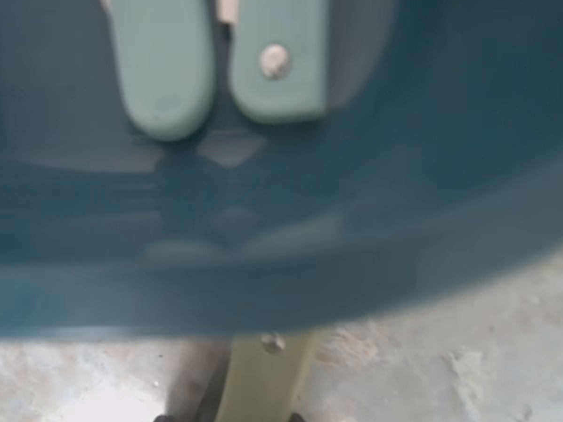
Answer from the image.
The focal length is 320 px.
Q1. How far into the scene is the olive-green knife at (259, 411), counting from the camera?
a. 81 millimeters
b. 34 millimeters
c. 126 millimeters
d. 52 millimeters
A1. a

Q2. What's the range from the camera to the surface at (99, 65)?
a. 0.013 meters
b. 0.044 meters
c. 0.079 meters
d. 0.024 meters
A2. c

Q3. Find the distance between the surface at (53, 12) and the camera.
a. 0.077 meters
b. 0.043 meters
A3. a

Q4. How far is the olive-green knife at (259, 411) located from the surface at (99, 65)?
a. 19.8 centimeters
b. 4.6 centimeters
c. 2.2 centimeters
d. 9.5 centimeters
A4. d

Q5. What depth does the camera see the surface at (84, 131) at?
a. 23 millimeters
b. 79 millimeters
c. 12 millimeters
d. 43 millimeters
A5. b

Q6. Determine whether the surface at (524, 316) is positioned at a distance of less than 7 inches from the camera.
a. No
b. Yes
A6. b

